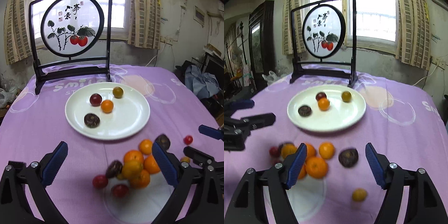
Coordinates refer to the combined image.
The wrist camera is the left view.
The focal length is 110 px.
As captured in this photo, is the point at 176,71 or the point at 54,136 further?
the point at 176,71

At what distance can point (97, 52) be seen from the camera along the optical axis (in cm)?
95.5

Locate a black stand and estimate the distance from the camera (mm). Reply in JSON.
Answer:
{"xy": [72, 29], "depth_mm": 306}

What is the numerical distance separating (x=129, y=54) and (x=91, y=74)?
0.76m

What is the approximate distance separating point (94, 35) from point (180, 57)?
1294 mm

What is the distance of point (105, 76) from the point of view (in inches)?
19.76

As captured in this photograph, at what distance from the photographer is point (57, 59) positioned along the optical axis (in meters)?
0.91

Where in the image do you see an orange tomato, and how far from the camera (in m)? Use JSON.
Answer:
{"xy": [106, 106], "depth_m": 0.306}

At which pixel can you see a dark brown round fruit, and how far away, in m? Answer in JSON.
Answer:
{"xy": [92, 120], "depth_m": 0.272}

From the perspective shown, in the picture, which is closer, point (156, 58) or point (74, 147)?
point (74, 147)

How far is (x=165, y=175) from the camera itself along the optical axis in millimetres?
73

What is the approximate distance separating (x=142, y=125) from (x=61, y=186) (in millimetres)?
240

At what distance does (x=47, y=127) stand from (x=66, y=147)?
8.50 inches

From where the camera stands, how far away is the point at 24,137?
23.3cm

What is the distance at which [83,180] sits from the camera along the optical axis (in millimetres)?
185

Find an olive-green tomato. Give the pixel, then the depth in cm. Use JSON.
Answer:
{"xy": [118, 92], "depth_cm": 36.1}

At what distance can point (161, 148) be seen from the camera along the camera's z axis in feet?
0.30

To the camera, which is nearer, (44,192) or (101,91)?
(44,192)

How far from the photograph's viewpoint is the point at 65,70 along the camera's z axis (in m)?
0.44

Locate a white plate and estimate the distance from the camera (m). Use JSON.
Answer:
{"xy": [128, 127], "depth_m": 0.288}

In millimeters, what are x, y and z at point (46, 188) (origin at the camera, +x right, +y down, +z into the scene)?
(-143, 168, 155)

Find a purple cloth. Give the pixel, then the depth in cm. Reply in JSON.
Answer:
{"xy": [42, 120], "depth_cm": 28.7}

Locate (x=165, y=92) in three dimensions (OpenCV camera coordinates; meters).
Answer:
(0.238, -0.087, 0.427)
